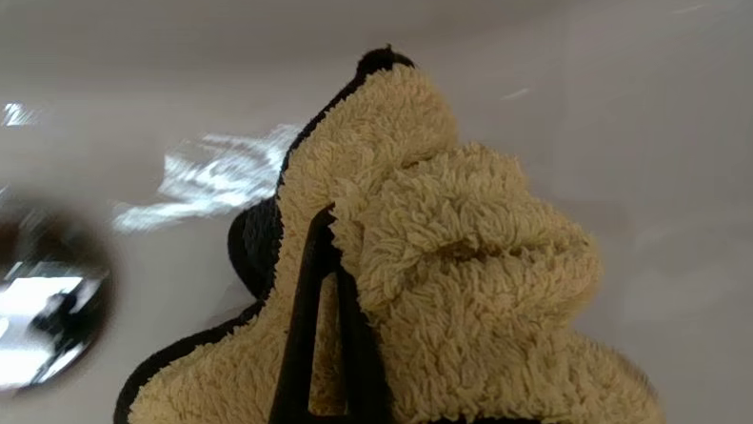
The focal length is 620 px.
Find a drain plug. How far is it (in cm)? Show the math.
Position in the image: (0, 292)
Endpoints: (1, 188), (1, 395)
Span in pixels = 395 - 188 = 207 px
Real span ≈ 7.1 cm
Distance from the camera = focal length × real span / span in pixels = 620 × 7.1 / 207 = 21.3 cm
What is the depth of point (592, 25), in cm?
19.9
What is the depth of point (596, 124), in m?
0.21
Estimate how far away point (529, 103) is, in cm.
21.3
